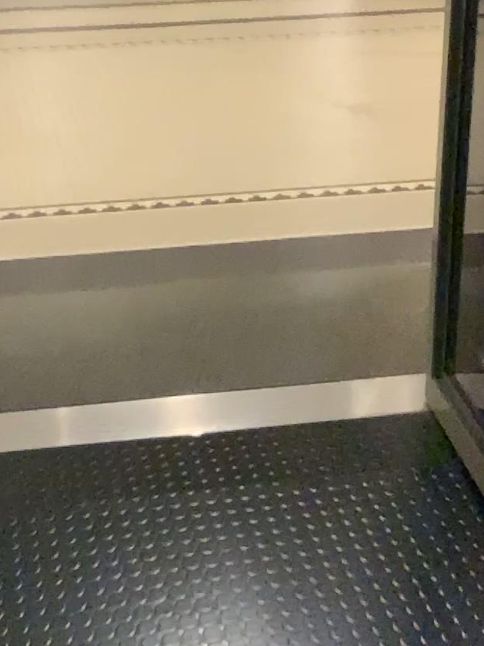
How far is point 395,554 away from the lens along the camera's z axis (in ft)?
7.76

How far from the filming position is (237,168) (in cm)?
426

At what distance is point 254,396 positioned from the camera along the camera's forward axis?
286cm

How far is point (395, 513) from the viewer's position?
2474 millimetres

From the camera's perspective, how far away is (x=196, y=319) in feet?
10.6

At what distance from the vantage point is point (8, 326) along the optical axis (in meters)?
3.18

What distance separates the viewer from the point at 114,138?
4524 millimetres

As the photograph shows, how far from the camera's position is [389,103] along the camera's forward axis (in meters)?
4.90

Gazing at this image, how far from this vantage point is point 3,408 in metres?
2.79

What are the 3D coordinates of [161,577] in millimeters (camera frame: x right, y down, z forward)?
(-145, 445, 2288)
